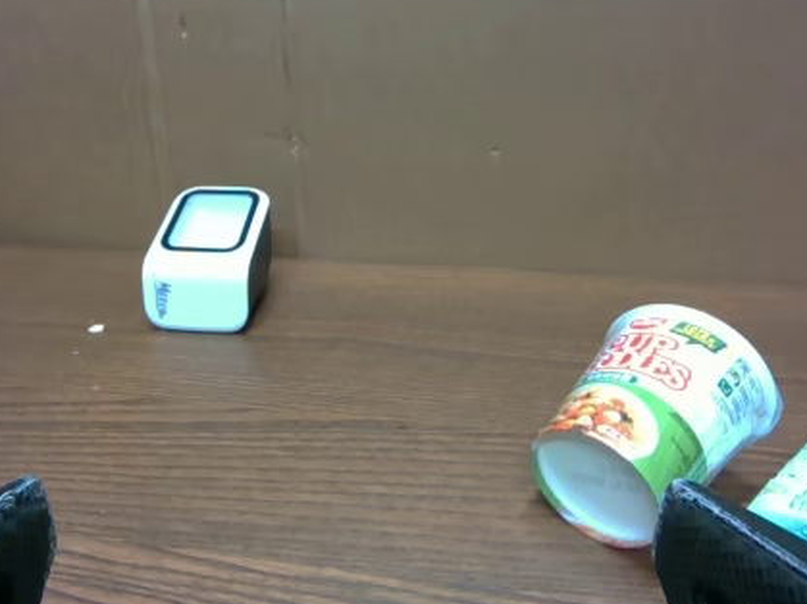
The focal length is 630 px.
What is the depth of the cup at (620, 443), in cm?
32.5
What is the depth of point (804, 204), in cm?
54.4
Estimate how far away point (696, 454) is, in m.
0.292
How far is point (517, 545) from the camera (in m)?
0.315
